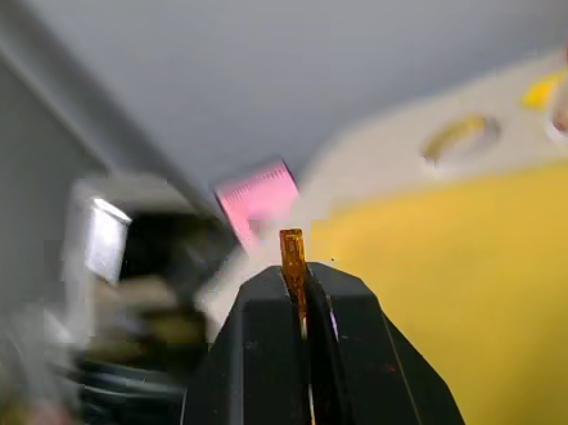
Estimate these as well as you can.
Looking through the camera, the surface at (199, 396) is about 0.063 meters away.
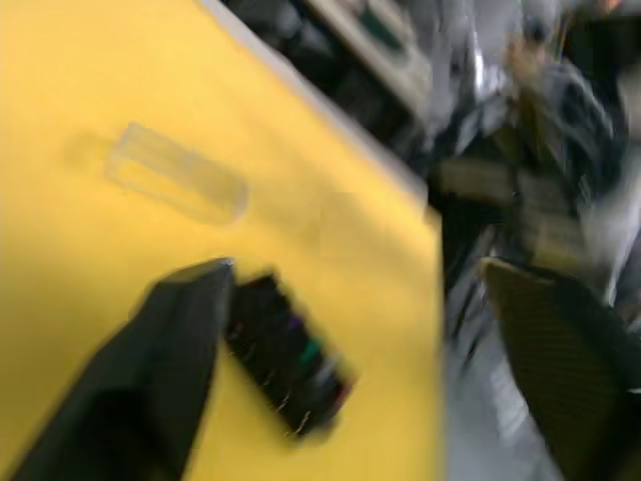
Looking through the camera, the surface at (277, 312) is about 0.235 meters away.
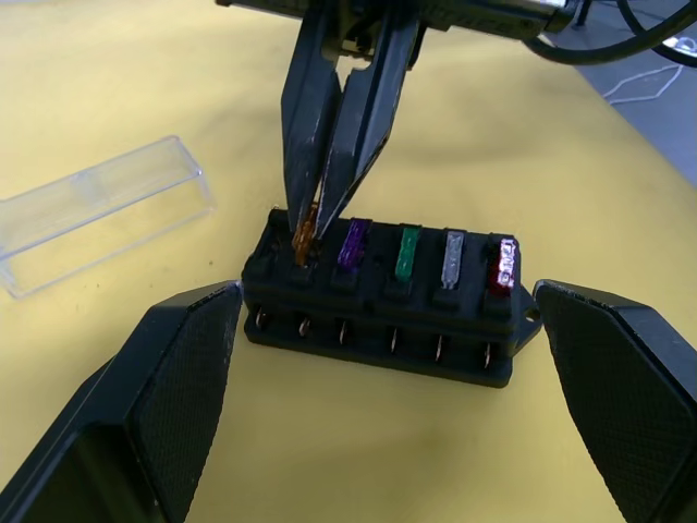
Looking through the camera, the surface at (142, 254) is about 0.190 meters away.
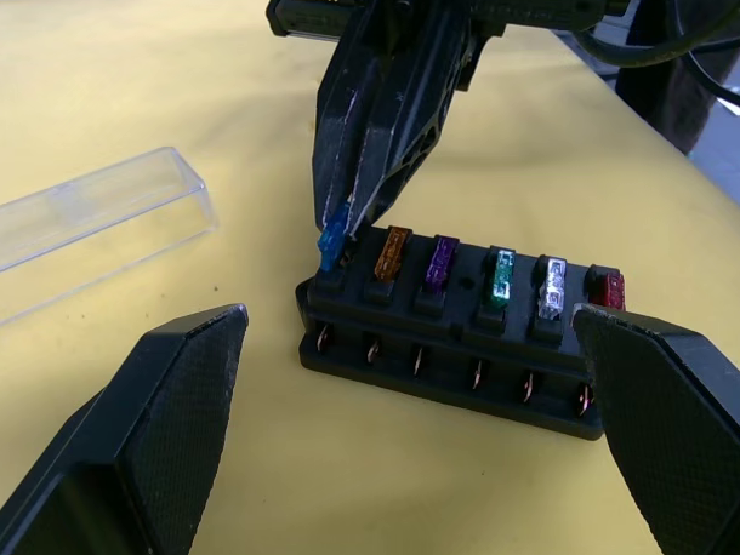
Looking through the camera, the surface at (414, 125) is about 0.130 meters away.
